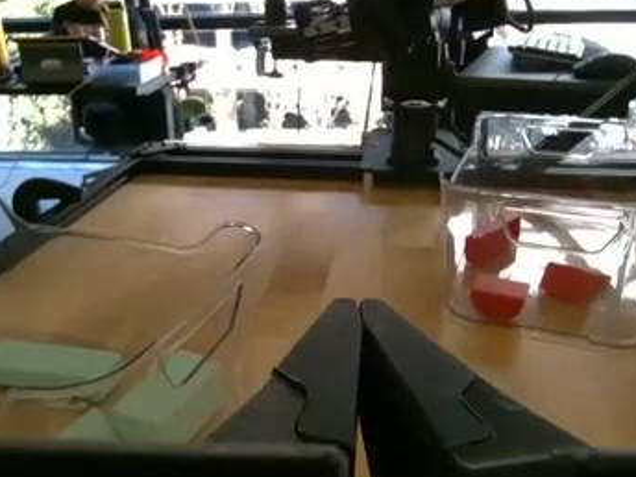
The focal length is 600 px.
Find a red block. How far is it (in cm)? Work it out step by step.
Position in the image: (572, 283)
Edge pixels: (543, 279), (605, 290)
Apparent span = sqrt((605 - 543)**2 + (290 - 279)**2) = 63 px
Real span ~ 4.8 cm
Depth = focal length * real span / apparent span = 600 * 4.8 / 63 = 45.7 cm
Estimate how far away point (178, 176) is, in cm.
82.7
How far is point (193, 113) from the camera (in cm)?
283.5
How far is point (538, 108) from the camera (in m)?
1.081
